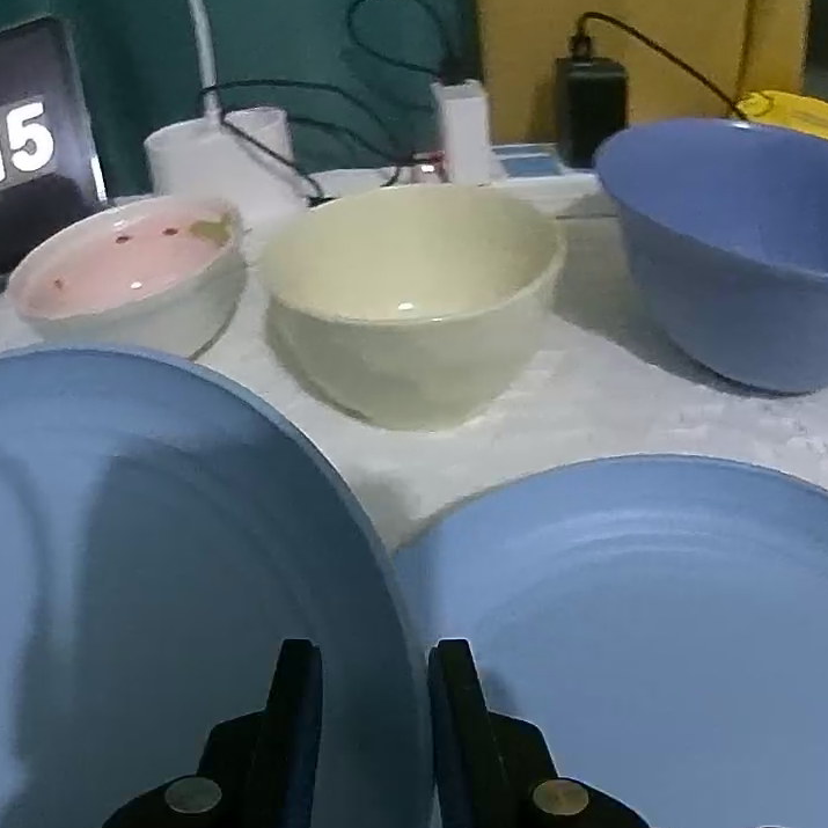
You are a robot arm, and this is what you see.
(1) In terms of the image's left and right, which way does the small pink speckled bowl @ (112, 266) go to reach the cream bowl @ (409, 298)?
Solution: Right
(2) which way does the big blue bowl @ (800, 219) need to move to get to the small pink speckled bowl @ (112, 266)? left or right?
Solution: Left
(3) Compared with 0.04 m, is the cream bowl @ (409, 298) wider? True or false?
Solution: True
